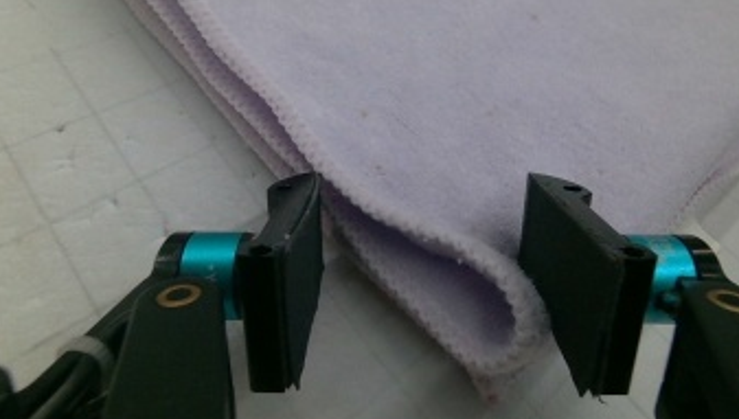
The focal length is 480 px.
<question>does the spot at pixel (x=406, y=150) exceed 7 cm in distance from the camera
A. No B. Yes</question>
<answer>B.</answer>
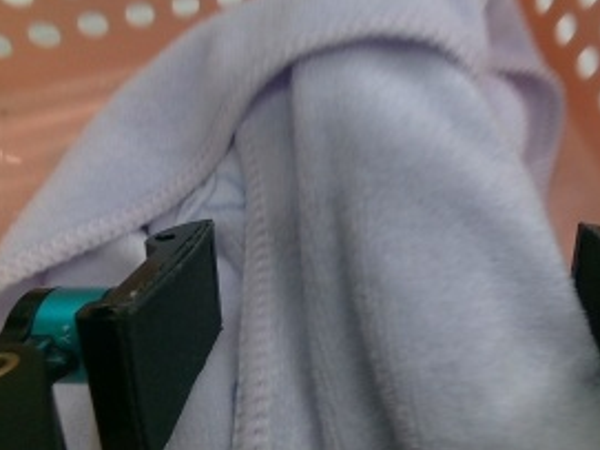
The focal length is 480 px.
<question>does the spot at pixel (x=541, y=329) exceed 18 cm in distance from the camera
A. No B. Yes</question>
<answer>A.</answer>
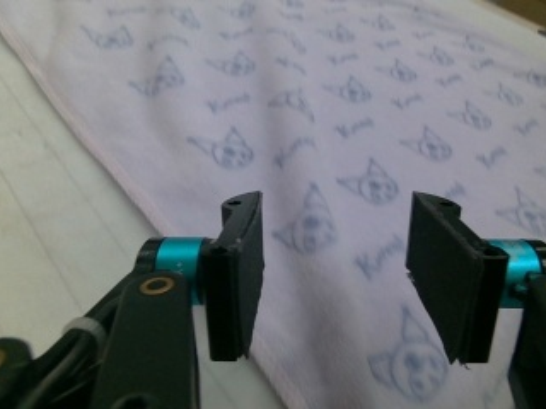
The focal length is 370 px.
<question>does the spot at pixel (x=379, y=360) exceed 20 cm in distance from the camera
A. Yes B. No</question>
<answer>B.</answer>
